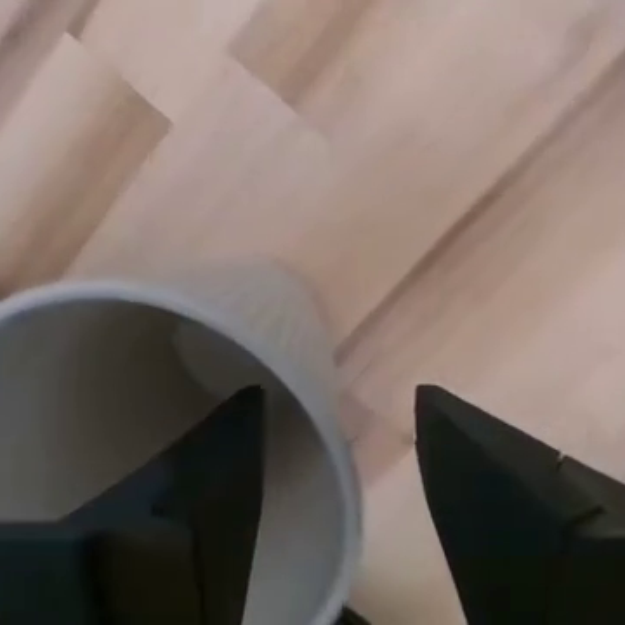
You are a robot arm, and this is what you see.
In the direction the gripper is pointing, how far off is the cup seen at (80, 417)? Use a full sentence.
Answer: The remaining forward travel before the fingers are even with the cup seen at (80, 417) is 1.5 in.
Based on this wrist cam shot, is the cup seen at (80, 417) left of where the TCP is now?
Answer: yes
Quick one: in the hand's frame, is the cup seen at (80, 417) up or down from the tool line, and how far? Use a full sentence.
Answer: In the end effector frame, the vertical misalignment between the approach axis and the cup seen at (80, 417) is 0.9 in down.
